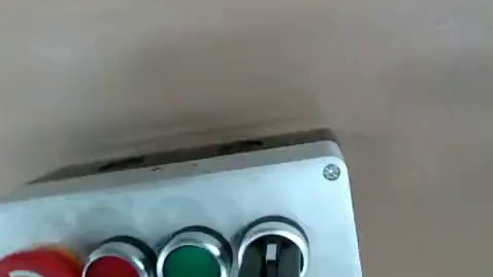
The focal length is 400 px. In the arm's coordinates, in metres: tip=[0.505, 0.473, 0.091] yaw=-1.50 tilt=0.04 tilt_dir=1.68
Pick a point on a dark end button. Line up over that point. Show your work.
Dark end button: at (272, 248)
Spot straight below the gripper: (287, 202)
Offset right in the picture: about -0.001 m
Offset up in the picture: about 0.007 m (as if seen from straight overhead; perspective puts the point's pixel below the landing spot)
Picture right, in the arm's axes = (cos(yaw), sin(yaw)) = (cos(-1.50), sin(-1.50)) = (0.071, -0.997)
Picture up, in the arm's axes = (-sin(yaw), cos(yaw)) = (0.997, 0.071)
Move = offset right * picture right + offset up * picture up = -0.001 * (0.071, -0.997) + 0.007 * (0.997, 0.071) = (0.007, 0.001) m
Target = tip + move = (0.505, 0.473) + (0.007, 0.001) = (0.512, 0.474) m
Distance to move = sqrt(0.007^2 + 0.001^2) = 0.007 m
Lined up to begin with (within 0.02 m)? 0.007 < 0.02, so yes
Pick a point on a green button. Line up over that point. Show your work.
Green button: at (194, 266)
Spot straight below the gripper: (287, 202)
Offset right in the picture: about -0.031 m
Offset up in the picture: about 0.000 m
Picture right, in the arm's axes = (cos(yaw), sin(yaw)) = (cos(-1.50), sin(-1.50)) = (0.071, -0.997)
Picture up, in the arm's axes = (-sin(yaw), cos(yaw)) = (0.997, 0.071)
Move = offset right * picture right + offset up * picture up = -0.031 * (0.071, -0.997) + 0.000 * (0.997, 0.071) = (-0.002, 0.031) m
Target = tip + move = (0.505, 0.473) + (-0.002, 0.031) = (0.503, 0.504) m
Distance to move = sqrt((-0.002)^2 + 0.031^2) = 0.031 m
Lined up to begin with (within 0.02 m)? 0.031 >= 0.02, so no
